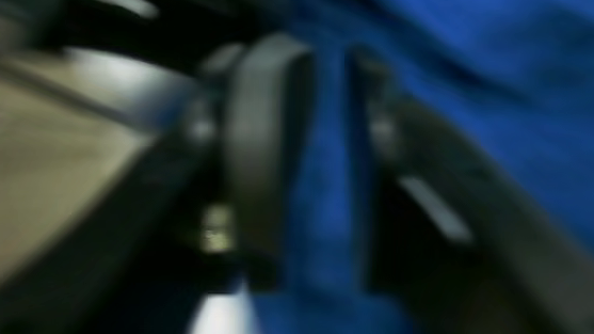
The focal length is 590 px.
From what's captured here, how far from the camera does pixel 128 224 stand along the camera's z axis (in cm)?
7.5

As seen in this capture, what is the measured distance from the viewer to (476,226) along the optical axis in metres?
0.071

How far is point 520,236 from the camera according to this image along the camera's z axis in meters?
0.068

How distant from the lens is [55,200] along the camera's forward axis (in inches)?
46.64

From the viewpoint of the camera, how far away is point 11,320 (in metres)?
0.060
